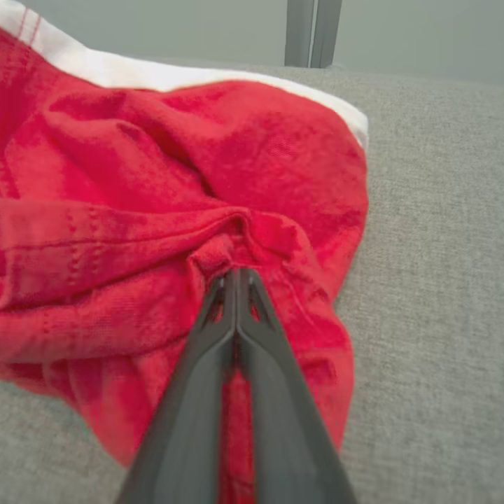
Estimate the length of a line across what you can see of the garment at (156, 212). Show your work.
Actual span ≈ 13.3 cm
Edges: (93, 430), (198, 68)
Span in the image = sqrt((198 - 93)^2 + (430 - 68)^2) = 377 px
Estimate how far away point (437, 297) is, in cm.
12.2
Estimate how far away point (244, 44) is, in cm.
53.3
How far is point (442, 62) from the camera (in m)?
0.474
